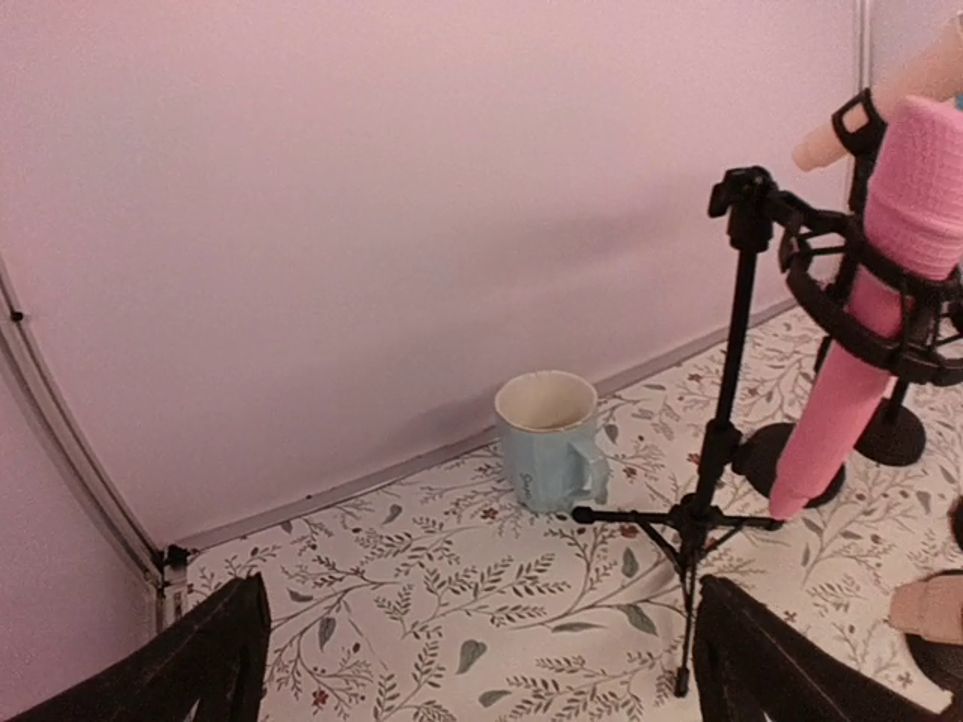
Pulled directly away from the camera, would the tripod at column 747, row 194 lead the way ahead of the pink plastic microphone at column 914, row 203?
yes
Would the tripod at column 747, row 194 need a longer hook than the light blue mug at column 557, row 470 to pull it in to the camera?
no
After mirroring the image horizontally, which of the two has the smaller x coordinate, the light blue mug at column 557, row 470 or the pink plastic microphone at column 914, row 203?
the pink plastic microphone
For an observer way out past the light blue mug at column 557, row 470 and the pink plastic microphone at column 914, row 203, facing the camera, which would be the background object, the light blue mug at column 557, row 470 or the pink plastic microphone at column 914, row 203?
the pink plastic microphone
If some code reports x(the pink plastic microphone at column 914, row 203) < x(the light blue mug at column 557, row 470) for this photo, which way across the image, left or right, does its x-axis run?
left
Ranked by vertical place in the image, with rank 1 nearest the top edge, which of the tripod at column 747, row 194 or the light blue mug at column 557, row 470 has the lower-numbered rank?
the tripod
